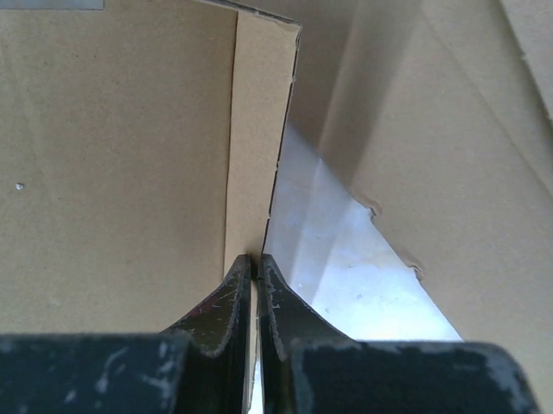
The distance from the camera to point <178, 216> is 189 mm.
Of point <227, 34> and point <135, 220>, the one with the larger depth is point <135, 220>.
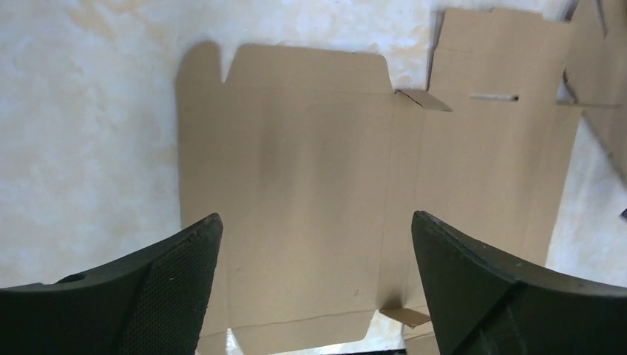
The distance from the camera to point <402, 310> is 297 mm.
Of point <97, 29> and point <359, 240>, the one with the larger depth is point <359, 240>.
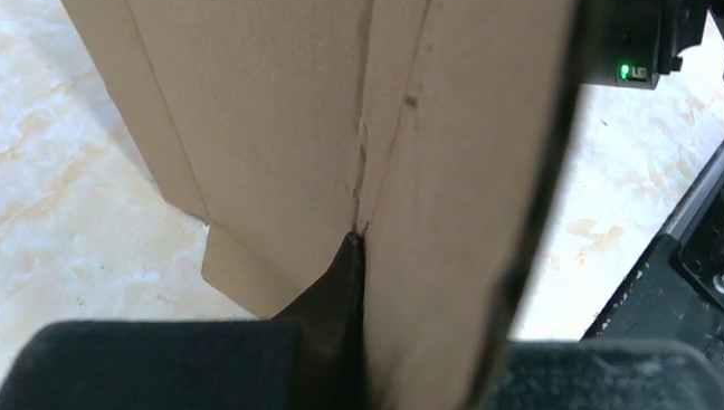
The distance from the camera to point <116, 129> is 264 mm.
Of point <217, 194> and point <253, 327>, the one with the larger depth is point <217, 194>.
